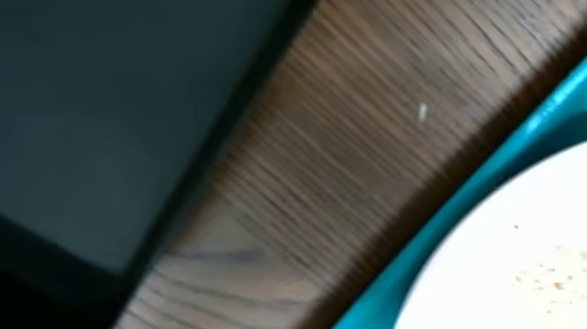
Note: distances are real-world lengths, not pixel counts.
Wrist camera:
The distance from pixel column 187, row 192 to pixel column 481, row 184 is 0.099 m.
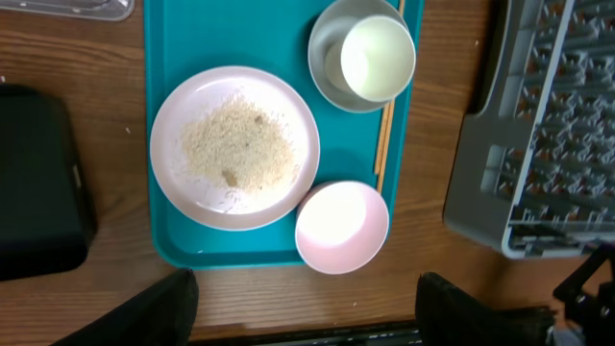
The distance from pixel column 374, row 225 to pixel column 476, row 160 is 0.161 m.
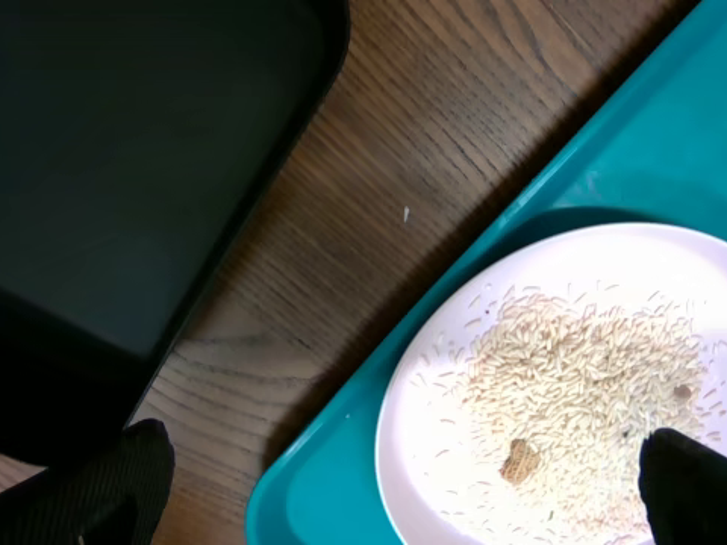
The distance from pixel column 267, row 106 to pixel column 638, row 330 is 0.170 m.
